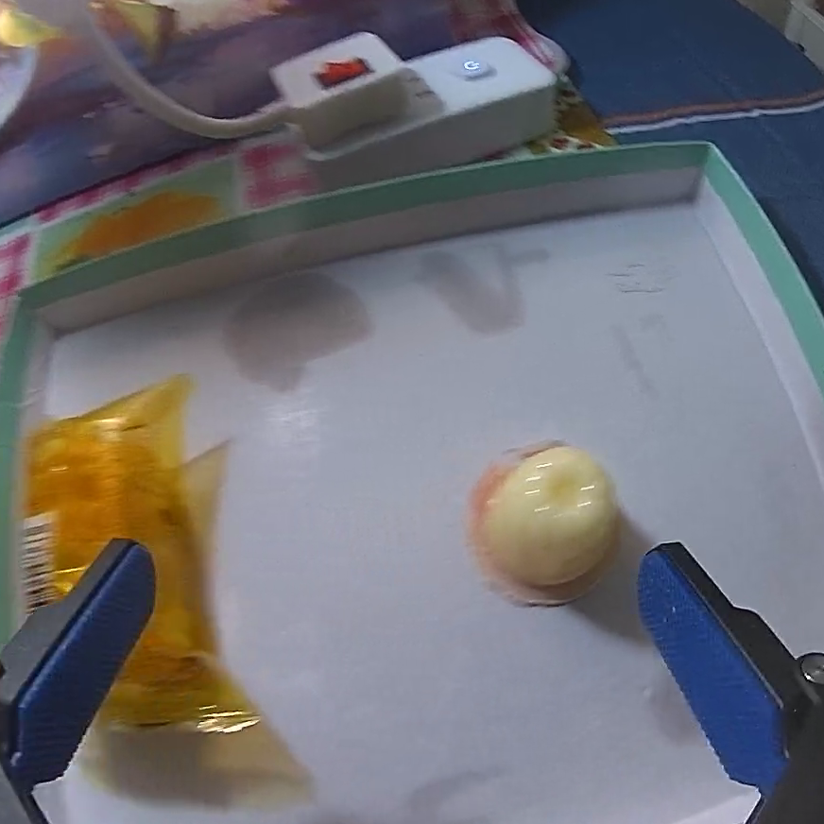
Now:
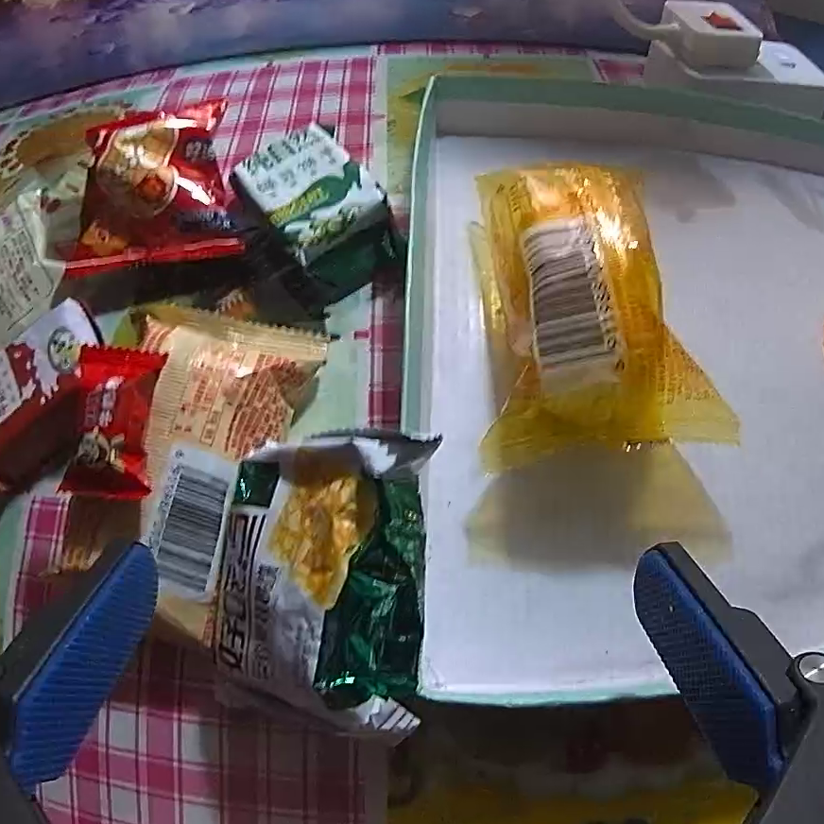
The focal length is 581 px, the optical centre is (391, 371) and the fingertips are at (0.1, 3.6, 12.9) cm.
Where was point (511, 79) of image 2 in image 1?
[87, 265]
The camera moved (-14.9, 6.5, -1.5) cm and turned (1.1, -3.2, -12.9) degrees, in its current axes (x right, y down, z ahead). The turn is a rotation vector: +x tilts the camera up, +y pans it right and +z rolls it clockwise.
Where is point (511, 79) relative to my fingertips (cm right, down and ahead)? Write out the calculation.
Same point in image 1: (87, 265)
Lens distortion: too large to triangulate
Estimated depth: about 22.7 cm
Right of the camera: about 5.3 cm
Down from the camera: about -12.8 cm
Offset = (right, down, depth) - fingertips = (5.3, -12.8, 22.7) - (0.1, 3.6, 12.9) = (5.2, -16.4, 9.8) cm
Is that point where the fingertips would close? no
